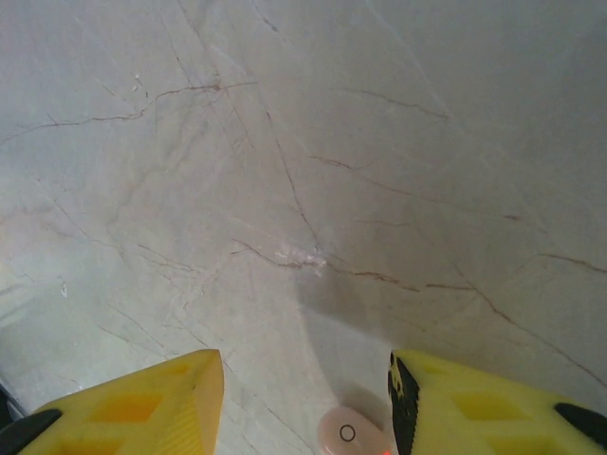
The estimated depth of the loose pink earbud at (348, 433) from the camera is 10.7 cm.
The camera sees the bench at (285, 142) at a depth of 9.5 cm.
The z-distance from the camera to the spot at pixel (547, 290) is 7.2 cm.
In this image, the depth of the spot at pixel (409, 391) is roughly 7.8 cm.
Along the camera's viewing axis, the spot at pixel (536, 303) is 7.4 cm out.
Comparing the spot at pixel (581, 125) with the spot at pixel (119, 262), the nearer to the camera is the spot at pixel (581, 125).
